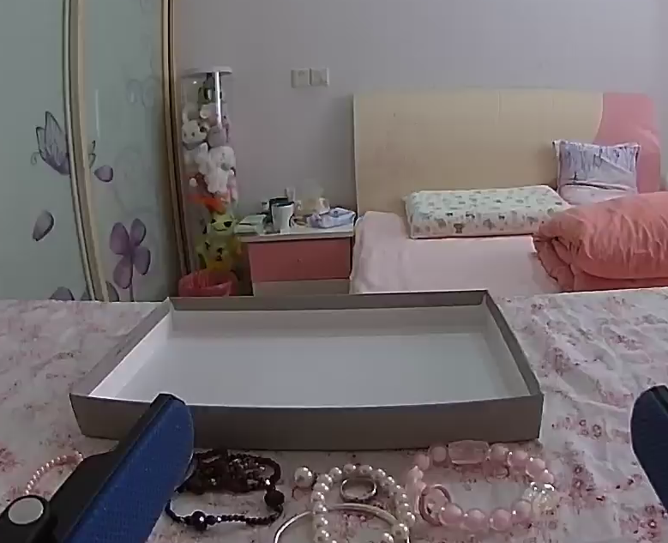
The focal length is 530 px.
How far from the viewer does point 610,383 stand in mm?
359

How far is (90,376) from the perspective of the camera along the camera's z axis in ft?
1.218

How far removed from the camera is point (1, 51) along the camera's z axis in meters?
1.170

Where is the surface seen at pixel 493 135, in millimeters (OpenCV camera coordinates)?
(706, -612, 2241)

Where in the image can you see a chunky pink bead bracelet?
[484, 483]

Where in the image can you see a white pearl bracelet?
[361, 514]

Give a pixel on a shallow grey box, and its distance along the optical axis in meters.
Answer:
(329,425), 0.317 meters

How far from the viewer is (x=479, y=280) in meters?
1.505

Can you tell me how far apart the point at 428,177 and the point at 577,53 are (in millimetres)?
954

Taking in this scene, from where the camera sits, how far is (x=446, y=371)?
0.414 m

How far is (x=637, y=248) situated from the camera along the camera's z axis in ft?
3.766

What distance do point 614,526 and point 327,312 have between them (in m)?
0.337

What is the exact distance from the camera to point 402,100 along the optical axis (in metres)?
2.253

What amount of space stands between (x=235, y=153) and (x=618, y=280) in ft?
5.985

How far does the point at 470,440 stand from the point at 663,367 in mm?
193

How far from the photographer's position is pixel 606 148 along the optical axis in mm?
2113

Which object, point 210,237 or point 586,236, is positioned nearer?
point 586,236

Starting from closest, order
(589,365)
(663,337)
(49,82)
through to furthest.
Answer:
(589,365), (663,337), (49,82)

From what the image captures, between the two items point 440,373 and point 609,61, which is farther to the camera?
point 609,61

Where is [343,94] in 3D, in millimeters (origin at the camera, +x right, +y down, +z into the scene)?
(30, -804, 2332)
